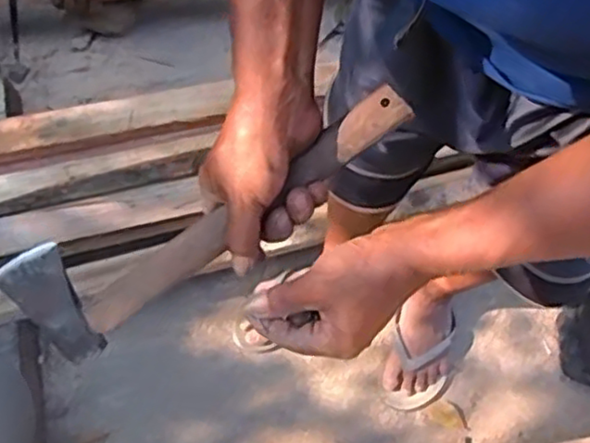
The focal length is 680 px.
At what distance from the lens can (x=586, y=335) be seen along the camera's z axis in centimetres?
111.3

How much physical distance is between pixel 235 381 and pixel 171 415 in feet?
0.384

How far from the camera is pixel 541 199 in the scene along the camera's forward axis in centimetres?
40.9

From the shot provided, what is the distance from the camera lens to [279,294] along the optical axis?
1.642ft

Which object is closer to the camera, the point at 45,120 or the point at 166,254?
the point at 166,254

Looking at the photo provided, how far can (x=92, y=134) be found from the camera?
3.584 feet

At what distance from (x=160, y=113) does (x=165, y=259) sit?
0.620 m

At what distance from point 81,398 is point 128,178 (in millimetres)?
378

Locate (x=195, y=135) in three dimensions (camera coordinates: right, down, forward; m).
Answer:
(-0.161, -0.139, 1.113)

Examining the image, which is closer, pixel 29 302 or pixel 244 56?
pixel 244 56

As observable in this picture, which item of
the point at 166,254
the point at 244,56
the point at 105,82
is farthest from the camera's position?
the point at 105,82

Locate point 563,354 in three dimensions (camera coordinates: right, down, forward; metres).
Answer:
(0.464, 0.230, 1.154)

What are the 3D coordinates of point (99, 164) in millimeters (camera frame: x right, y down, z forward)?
(-308, -90, 1088)

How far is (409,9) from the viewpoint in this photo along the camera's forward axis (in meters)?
0.594

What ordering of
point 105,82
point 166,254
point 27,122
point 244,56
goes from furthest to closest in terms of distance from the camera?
point 105,82
point 27,122
point 166,254
point 244,56

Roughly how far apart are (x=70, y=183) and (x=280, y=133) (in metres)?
0.694

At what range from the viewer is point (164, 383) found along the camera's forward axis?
1.160 m

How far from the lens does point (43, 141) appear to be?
108.6cm

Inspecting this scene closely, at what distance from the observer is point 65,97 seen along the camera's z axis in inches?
54.76

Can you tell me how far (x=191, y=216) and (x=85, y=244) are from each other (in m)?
0.171

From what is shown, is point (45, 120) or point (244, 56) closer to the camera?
point (244, 56)

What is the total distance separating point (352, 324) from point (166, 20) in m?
1.137

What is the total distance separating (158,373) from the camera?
116.9 cm
